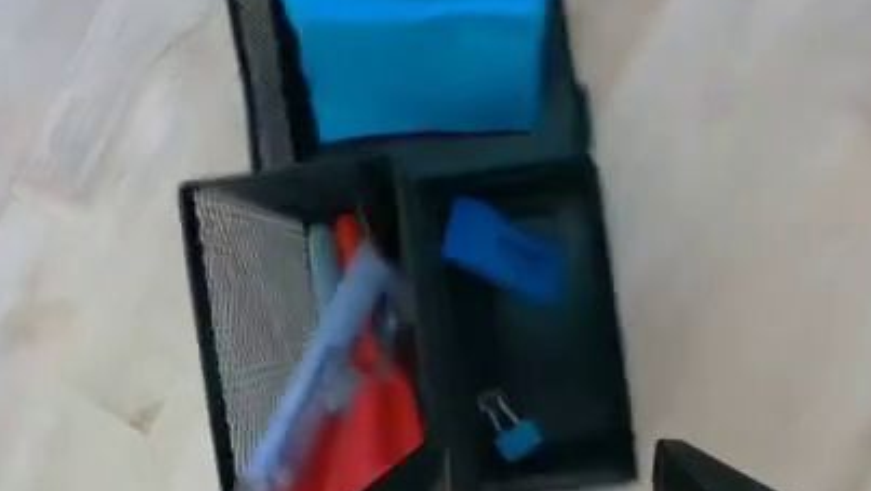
Q: Can I get the width of the small blue eraser, in mm? Format: JSON
A: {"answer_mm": 21}
Q: Is the blue notepad or is the small blue clip the farther one from the camera? Format: JSON
A: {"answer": "small blue clip"}
Q: depth from camera for the small blue eraser
I need it in mm. Format: JSON
A: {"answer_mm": 237}
